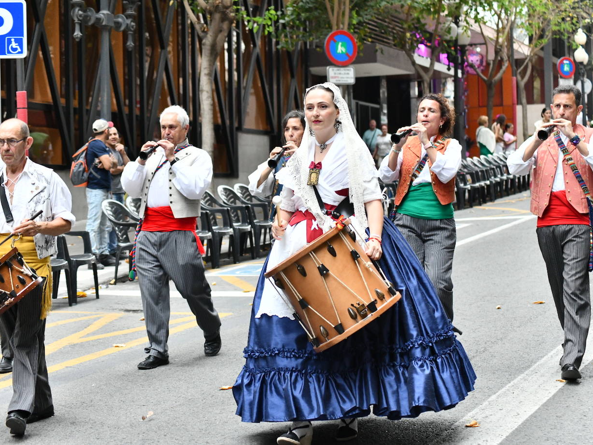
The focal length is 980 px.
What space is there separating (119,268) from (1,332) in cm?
662

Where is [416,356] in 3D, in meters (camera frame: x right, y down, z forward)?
(0.59, 0.66, 4.77)

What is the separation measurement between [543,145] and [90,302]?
5.66 meters

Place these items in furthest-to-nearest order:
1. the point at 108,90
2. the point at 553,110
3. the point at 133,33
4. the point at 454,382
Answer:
1. the point at 133,33
2. the point at 108,90
3. the point at 553,110
4. the point at 454,382

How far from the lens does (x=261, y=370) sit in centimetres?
478

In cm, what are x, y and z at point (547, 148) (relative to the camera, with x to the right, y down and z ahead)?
(167, -49, 652)

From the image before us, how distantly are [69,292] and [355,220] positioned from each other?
595cm

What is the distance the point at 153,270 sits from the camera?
23.9 feet

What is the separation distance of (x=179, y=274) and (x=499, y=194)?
1834 centimetres

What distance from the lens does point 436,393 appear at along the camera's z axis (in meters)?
4.73

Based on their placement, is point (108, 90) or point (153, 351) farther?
point (108, 90)

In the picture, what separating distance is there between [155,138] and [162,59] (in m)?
1.79

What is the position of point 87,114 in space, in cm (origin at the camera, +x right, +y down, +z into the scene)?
(-403, -208, 1885)

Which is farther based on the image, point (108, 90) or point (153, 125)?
point (153, 125)

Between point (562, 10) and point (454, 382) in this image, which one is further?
point (562, 10)

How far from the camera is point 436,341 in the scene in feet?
16.0

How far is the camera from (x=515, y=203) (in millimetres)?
22313

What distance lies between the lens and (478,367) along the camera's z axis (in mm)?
6645

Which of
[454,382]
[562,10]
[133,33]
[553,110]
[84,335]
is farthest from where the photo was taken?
[562,10]

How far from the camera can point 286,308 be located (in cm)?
489

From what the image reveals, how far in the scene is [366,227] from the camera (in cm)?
505

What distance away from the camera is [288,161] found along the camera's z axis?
17.1 feet

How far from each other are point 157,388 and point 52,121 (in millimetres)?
12519
